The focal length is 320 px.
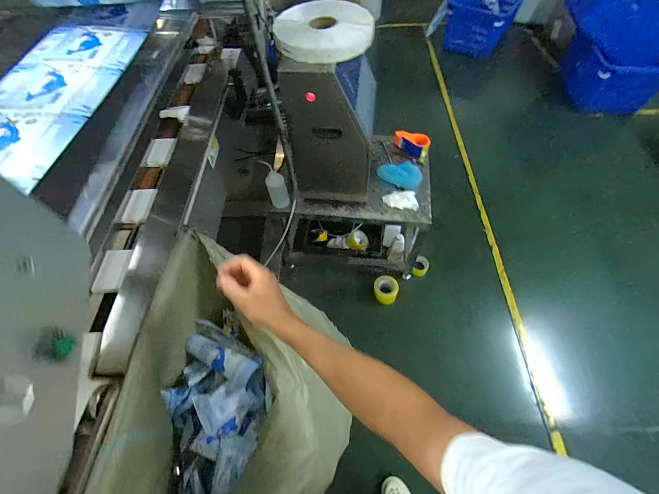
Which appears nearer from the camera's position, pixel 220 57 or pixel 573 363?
pixel 220 57

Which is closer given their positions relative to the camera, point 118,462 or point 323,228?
point 118,462

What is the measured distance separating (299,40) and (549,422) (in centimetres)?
164.4

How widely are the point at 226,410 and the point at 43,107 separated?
2.232ft

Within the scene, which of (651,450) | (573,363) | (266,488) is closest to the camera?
(266,488)

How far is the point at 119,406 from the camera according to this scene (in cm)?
54.2

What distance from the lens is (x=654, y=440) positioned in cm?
119.7

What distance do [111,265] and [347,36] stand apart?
0.852 m

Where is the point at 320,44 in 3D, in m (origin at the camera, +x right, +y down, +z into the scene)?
(-0.025, -0.557, 0.874)

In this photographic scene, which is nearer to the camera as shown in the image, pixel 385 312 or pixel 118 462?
pixel 118 462

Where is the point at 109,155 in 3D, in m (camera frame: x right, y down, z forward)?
(-0.362, -0.150, 0.520)

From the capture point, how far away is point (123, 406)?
547mm

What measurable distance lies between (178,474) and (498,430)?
1388 mm

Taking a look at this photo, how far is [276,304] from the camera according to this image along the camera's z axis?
1.667 ft

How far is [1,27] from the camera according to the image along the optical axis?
2.340 ft

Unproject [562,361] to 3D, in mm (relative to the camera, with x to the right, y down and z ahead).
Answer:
(1176, 579, 1599)

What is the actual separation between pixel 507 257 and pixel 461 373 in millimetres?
746

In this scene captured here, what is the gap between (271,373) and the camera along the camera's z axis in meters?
0.715

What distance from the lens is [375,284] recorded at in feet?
5.023

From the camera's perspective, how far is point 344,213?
1296 mm

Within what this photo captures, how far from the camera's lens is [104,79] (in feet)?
1.896

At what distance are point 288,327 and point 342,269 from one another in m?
1.244

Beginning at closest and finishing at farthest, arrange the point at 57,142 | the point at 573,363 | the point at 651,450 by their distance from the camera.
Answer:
the point at 57,142, the point at 651,450, the point at 573,363
